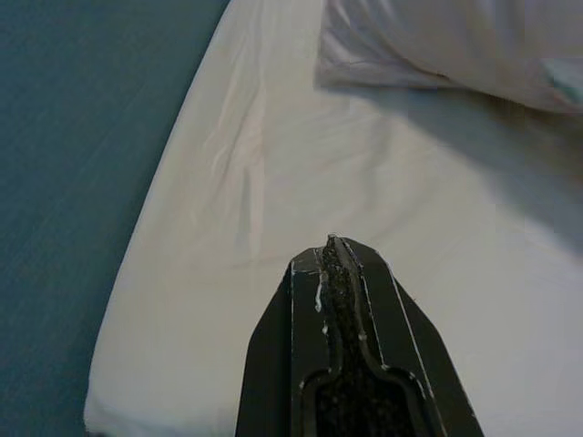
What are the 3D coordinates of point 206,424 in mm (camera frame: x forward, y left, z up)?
(235, 54, -132)

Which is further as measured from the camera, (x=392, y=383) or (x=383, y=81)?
(x=383, y=81)

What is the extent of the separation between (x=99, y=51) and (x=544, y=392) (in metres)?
0.464

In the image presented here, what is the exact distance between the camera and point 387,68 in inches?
12.05

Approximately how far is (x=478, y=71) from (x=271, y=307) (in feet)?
0.788

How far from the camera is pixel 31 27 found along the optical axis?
318 mm

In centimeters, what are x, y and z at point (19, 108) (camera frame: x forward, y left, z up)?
(29.8, 22.1, 9.1)

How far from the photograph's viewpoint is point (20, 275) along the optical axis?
283 mm

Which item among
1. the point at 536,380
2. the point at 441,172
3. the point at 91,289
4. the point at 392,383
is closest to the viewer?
the point at 392,383

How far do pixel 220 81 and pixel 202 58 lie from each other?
0.089 metres

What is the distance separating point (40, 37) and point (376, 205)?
12.87 inches

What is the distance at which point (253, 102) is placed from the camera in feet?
1.494

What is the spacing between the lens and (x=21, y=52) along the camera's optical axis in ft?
1.005

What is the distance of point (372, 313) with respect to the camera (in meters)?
0.068

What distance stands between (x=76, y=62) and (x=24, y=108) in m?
0.084

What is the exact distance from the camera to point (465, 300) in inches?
8.15

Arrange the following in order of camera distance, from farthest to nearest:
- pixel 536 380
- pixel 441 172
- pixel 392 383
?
pixel 441 172 → pixel 536 380 → pixel 392 383

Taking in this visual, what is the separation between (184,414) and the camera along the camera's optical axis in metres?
0.245

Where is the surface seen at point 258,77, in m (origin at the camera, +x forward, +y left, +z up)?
(0.494, 0.045, 0.191)

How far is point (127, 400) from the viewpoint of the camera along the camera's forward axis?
27.0cm

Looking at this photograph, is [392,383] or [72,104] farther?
[72,104]

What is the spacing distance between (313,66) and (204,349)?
1.139 feet
